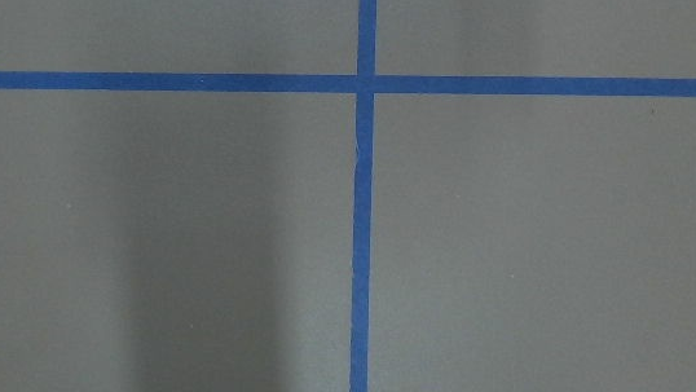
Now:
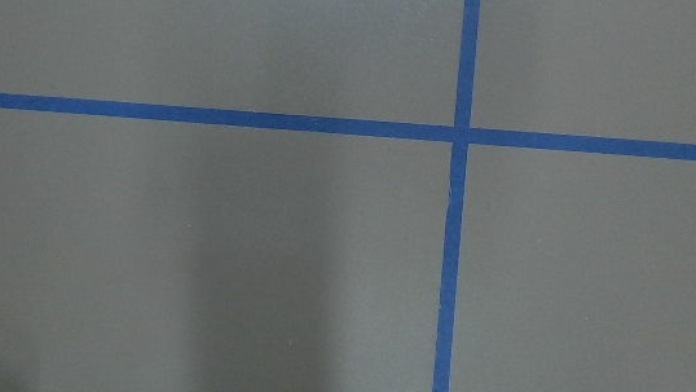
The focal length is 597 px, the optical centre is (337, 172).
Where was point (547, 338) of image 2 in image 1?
[471, 301]
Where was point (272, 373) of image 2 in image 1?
[175, 359]
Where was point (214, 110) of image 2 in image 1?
[87, 73]
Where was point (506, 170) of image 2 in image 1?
[417, 120]
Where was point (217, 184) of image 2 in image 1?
[98, 156]
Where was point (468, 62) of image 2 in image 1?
[368, 1]
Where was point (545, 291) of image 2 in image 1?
[466, 251]
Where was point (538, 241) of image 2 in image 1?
[456, 196]
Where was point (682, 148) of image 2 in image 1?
[609, 83]
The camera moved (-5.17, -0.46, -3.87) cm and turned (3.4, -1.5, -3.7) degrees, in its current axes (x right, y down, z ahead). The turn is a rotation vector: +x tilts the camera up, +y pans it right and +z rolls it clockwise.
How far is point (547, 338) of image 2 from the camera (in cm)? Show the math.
Match in image 1: (471, 301)
Lens distortion: small
Corrected for the turn = (471, 301) rotated by (-3.4, 1.5, 3.7) degrees = (480, 349)
Disparity in x = 480 − 547 = -67 px
Pixels from centre = 480 − 337 = 143 px
Depth = (focal length × move right − pixels from centre × move ahead) ÷ disparity = (597 × (-5.17) − 143 × (-3.87)) ÷ (-67) = (-3086.49 − (-553.41)) ÷ (-67) = -2533.08 ÷ (-67) = 37.8 cm
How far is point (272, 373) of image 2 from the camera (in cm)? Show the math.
Match in image 1: (175, 359)
Lens distortion: small
Corrected for the turn = (175, 359) rotated by (-3.4, 1.5, 3.7) degrees = (176, 387)
Disparity in x = 176 − 272 = -96 px
Pixels from centre = 176 − 337 = -161 px
Depth = (focal length × move right − pixels from centre × move ahead) ÷ disparity = (597 × (-5.17) − (-161) × (-3.87)) ÷ (-96) = (-3086.49 − 623.07) ÷ (-96) = -3709.56 ÷ (-96) = 38.6 cm
